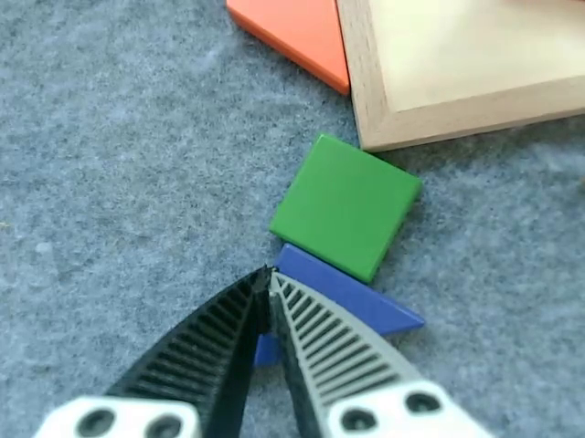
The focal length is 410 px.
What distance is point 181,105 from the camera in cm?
14.4

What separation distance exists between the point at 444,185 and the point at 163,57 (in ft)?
0.347

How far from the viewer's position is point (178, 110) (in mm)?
144

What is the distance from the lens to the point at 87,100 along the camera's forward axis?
0.489 feet

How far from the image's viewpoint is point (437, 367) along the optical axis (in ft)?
0.420

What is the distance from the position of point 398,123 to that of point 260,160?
0.151ft

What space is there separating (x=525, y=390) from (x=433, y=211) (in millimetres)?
60

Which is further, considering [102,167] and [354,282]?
[102,167]

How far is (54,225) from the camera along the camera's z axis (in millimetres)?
148

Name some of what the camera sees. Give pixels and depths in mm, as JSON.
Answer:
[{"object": "green square", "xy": [345, 205], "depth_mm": 125}]

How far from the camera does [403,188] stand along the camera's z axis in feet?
0.406

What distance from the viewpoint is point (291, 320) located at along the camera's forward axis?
0.102 meters

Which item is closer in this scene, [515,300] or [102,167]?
[515,300]

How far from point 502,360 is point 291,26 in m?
0.123

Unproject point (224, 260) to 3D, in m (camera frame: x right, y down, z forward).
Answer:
(-0.023, 0.014, 0.139)

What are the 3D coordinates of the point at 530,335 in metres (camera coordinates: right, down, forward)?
(0.072, 0.035, 0.125)

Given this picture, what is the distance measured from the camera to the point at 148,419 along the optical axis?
71 millimetres
